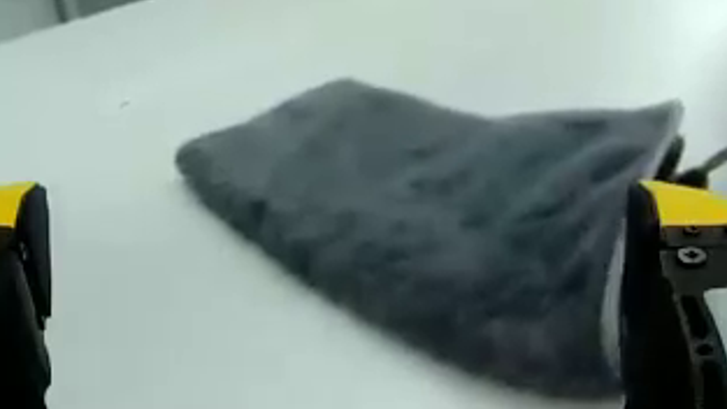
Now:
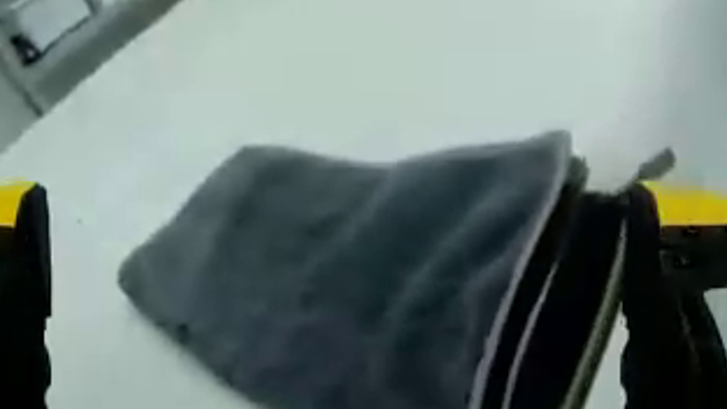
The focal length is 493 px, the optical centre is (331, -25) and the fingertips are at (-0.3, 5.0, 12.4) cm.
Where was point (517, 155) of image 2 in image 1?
[629, 118]
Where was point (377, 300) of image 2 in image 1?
[485, 206]
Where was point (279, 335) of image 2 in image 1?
[370, 228]
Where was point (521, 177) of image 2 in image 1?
[634, 133]
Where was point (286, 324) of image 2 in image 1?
[379, 219]
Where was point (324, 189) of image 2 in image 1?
[425, 123]
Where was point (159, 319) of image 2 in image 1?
[222, 200]
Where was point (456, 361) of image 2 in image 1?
[579, 258]
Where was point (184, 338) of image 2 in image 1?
[253, 220]
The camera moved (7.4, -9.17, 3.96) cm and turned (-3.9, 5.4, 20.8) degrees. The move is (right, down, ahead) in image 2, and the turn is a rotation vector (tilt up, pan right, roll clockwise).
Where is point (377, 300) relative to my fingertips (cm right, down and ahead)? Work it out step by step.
In image 1: (485, 206)
Lens distortion: too large to triangulate
Depth ≈ 21.3 cm
Right of the camera ≈ 2.4 cm
Down from the camera ≈ 16.7 cm
Offset = (right, down, depth) − fingertips = (2.4, 16.7, 21.3) − (-0.3, 5.0, 12.4) = (2.7, 11.7, 8.9) cm
Between the fingers? no
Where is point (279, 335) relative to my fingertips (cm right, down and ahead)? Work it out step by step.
In image 1: (370, 228)
Lens distortion: too large to triangulate
Depth ≈ 21.9 cm
Right of the camera ≈ -2.9 cm
Down from the camera ≈ 20.0 cm
Offset = (right, down, depth) − fingertips = (-2.9, 20.0, 21.9) − (-0.3, 5.0, 12.4) = (-2.6, 15.0, 9.5) cm
Between the fingers? no
